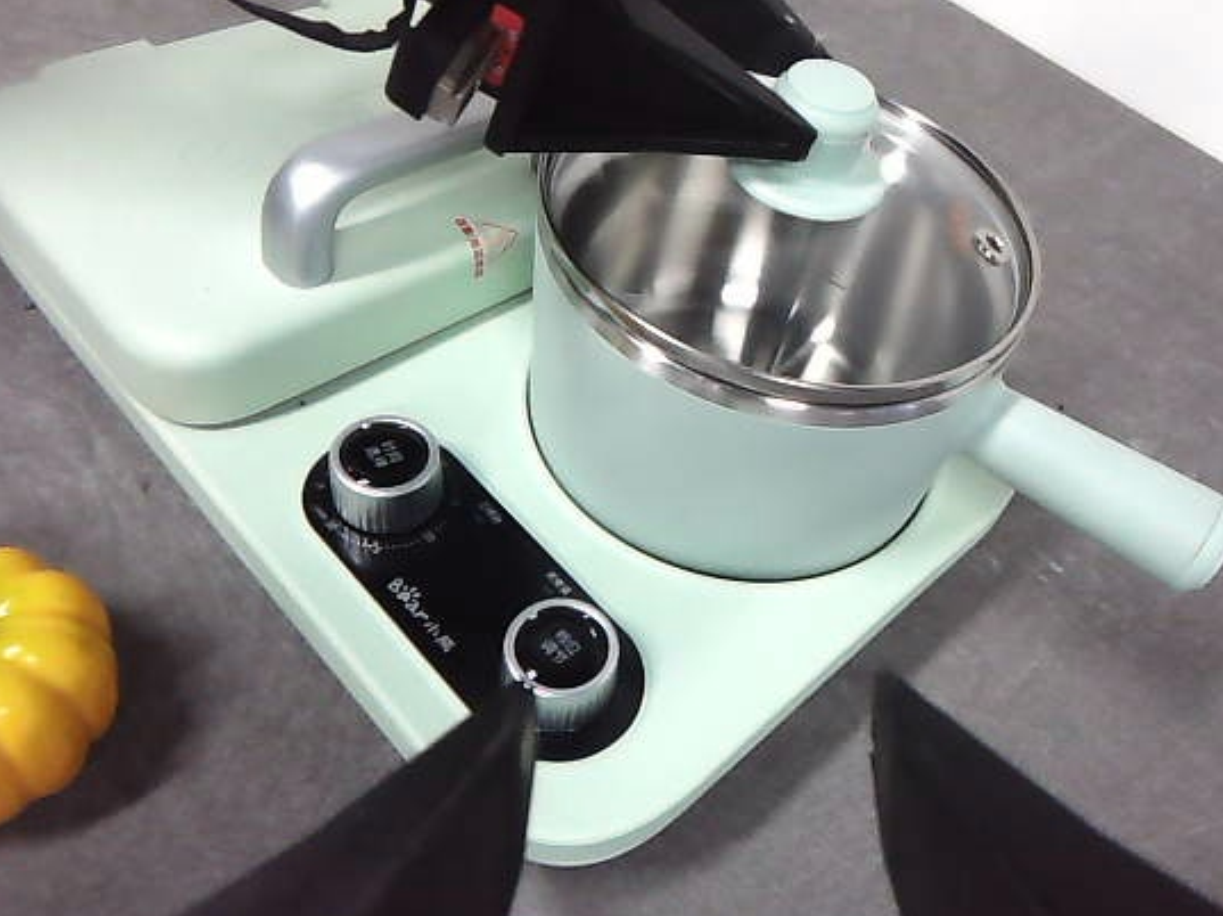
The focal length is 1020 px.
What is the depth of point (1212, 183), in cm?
66.1
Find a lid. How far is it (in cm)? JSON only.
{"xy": [923, 208], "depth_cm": 33.8}
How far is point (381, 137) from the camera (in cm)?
32.9
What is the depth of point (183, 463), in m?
0.328
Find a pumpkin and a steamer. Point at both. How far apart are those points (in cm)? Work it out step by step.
Pumpkin: at (26, 684), depth ≈ 28.2 cm
Steamer: at (729, 447), depth ≈ 28.5 cm
Offset across the image ≈ 20.4 cm
Depth offset = 28.5 - 28.2 = 0.3 cm
Total distance = sqrt(offset across the image^2 + depth offset^2) = sqrt(20.4^2 + 0.3^2) = 20.4 cm
